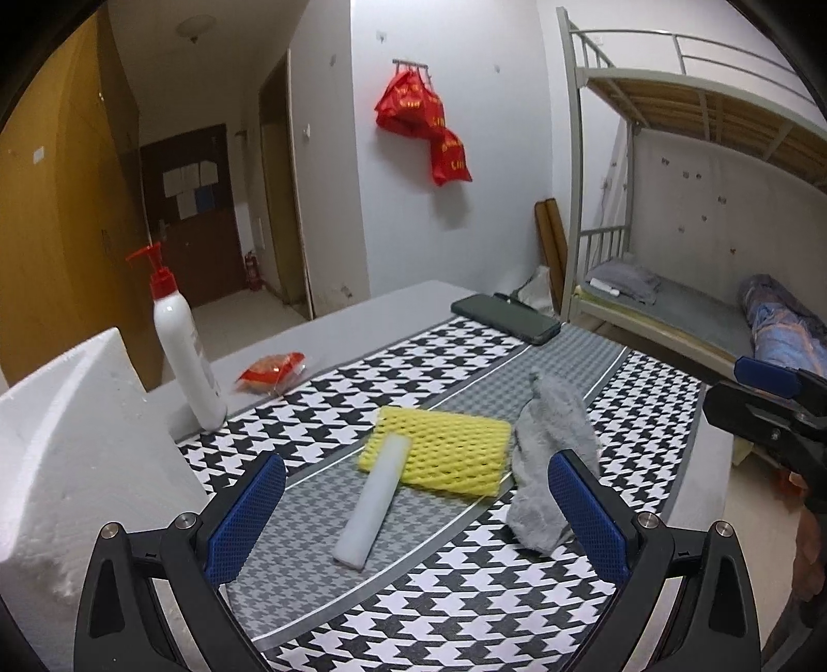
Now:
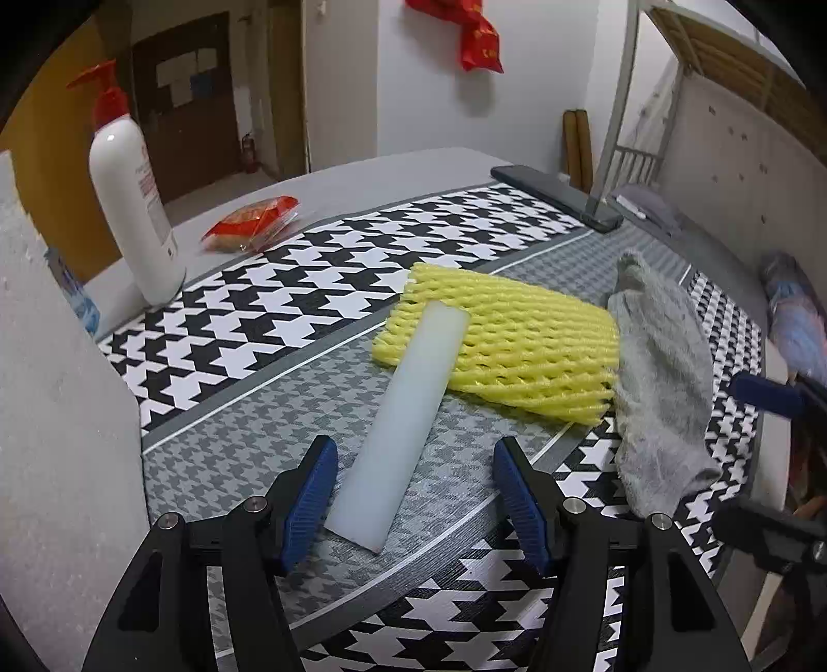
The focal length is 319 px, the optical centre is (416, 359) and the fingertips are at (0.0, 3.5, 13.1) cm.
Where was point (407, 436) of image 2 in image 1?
[373, 508]
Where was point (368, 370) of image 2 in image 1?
[356, 475]
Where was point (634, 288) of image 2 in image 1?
[536, 397]
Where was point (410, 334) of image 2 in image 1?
[378, 452]
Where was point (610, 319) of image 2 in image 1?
[504, 427]
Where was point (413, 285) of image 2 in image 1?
[381, 421]
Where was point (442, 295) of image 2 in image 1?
[398, 427]
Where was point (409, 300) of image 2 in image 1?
[379, 431]
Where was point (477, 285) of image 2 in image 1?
[419, 419]
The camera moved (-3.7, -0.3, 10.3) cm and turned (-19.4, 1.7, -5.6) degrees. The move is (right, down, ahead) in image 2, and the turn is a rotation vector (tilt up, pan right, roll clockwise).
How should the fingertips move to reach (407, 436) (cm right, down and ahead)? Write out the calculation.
Match in image 1: (373, 508)
Lens distortion: too large to triangulate
Depth ≈ 11.7 cm
Right of the camera = (x − centre x) × depth ÷ focal length = (407 − 416) × 11.7 ÷ 319 = -0.3 cm
Down from the camera = (y − centre y) × depth ÷ focal length = (436 − 359) × 11.7 ÷ 319 = 2.8 cm
From the fingertips = (right, down, depth) − fingertips = (-0.3, 2.8, 11.7) − (0.0, 3.5, 13.1) = (-0.3, -0.7, -1.4) cm
Between the fingers? yes
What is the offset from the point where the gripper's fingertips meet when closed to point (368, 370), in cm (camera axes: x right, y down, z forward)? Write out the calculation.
Match in image 1: (356, 475)
Lens distortion: too large to triangulate
Depth ≈ 15.2 cm
Right of the camera = (x − centre x) × depth ÷ focal length = (368 − 416) × 15.2 ÷ 319 = -2.3 cm
Down from the camera = (y − centre y) × depth ÷ focal length = (370 − 359) × 15.2 ÷ 319 = 0.5 cm
From the fingertips = (right, down, depth) − fingertips = (-2.3, 0.5, 15.2) − (0.0, 3.5, 13.1) = (-2.3, -3.0, 2.1) cm
Between the fingers? no
